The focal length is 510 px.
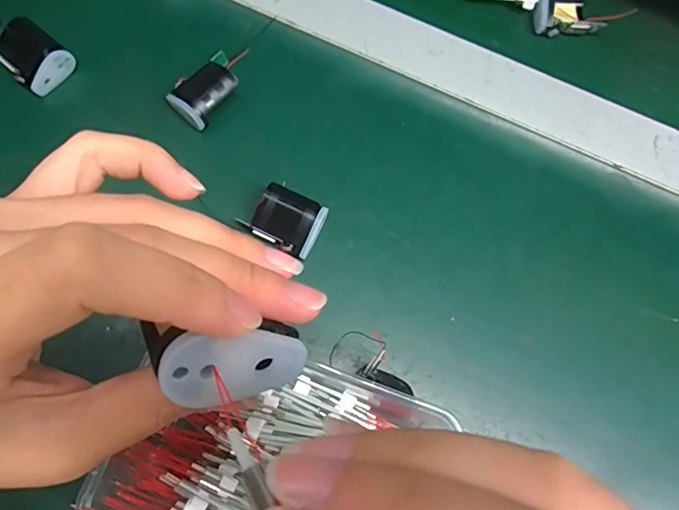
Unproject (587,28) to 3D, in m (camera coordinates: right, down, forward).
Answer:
(0.189, -0.173, 0.389)

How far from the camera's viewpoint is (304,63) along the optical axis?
1.219 ft

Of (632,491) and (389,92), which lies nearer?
(632,491)

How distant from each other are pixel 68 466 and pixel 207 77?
0.284m

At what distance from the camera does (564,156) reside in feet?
1.177

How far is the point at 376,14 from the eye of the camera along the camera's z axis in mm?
385

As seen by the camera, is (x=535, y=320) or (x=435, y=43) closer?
(x=535, y=320)

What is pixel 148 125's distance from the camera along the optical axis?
35.4 centimetres

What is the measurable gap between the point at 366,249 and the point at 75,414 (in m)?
0.229

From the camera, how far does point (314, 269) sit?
33.0 centimetres

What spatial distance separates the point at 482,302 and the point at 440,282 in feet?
0.098

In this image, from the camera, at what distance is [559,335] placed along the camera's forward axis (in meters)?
0.324

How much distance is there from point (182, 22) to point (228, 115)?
85mm

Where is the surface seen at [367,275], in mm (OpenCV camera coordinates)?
(18, 13, 331)

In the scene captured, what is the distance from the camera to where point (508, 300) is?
329mm

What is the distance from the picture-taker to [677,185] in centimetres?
35.5

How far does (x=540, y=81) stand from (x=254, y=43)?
21.2 centimetres

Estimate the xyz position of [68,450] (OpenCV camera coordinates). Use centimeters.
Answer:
(-6.7, 4.9, 12.7)

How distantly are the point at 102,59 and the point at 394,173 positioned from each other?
0.226 m

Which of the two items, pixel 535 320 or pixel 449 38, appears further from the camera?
pixel 449 38

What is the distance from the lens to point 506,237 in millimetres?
340
